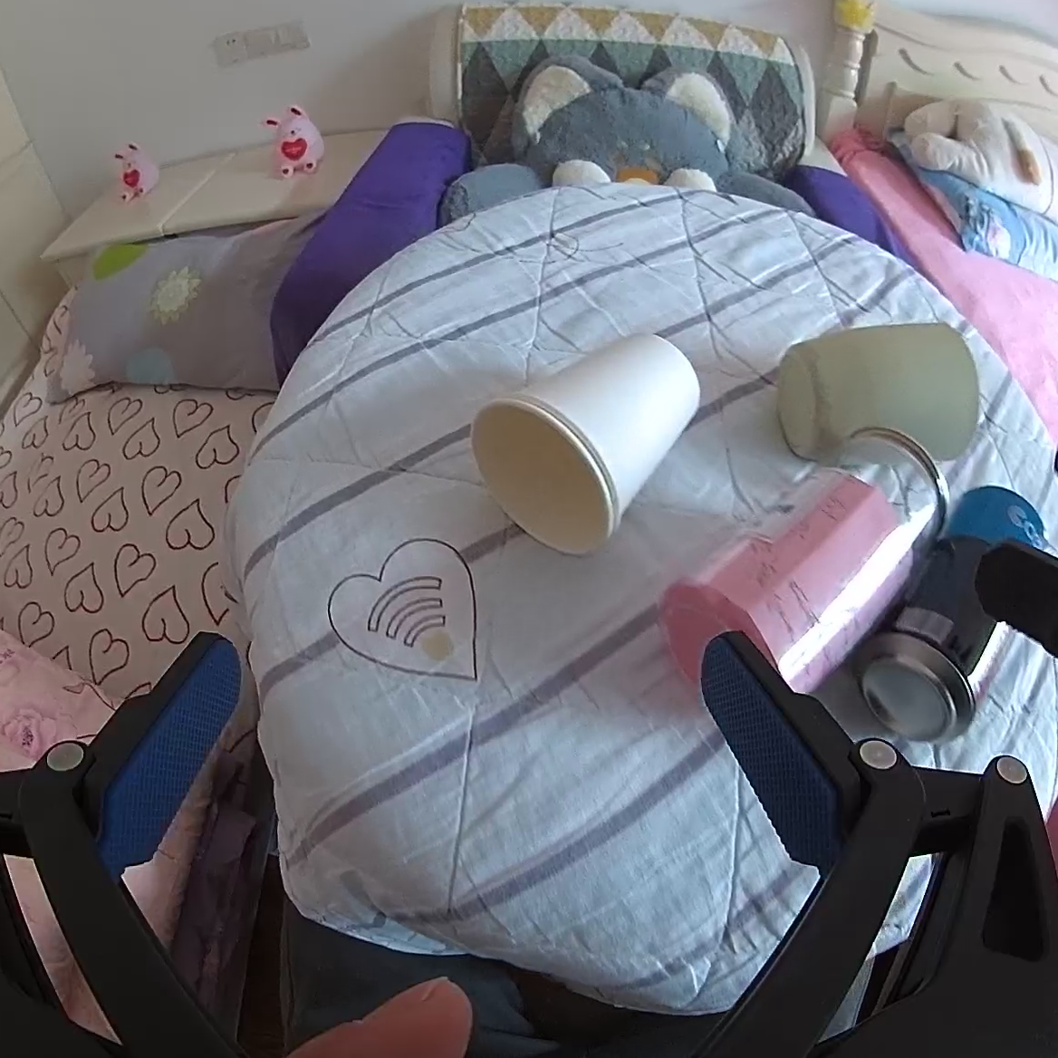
If I want a cropped picture showing the printed heart emblem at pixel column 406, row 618 without the white paper cup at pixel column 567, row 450, should I cut from the left or right side?
=> right
If the robot must leave behind whichever item appears nearer the top of the photo, which of the white paper cup or the printed heart emblem does it take?
=> the printed heart emblem
Suppose a light puff of air blows the white paper cup slightly toward the camera's right. Do the white paper cup and the printed heart emblem end up closer together or further apart?
=> further apart
